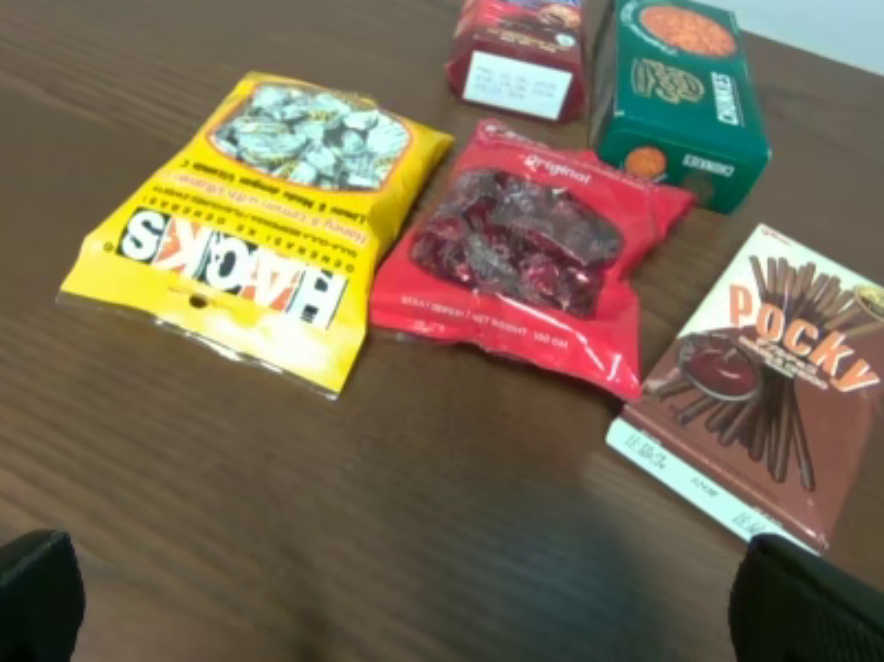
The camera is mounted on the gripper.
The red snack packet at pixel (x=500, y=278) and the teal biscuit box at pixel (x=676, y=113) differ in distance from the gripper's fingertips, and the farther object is the teal biscuit box.
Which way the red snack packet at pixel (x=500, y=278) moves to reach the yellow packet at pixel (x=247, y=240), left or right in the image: left.
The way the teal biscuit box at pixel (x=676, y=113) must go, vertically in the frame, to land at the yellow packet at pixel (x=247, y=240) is down.
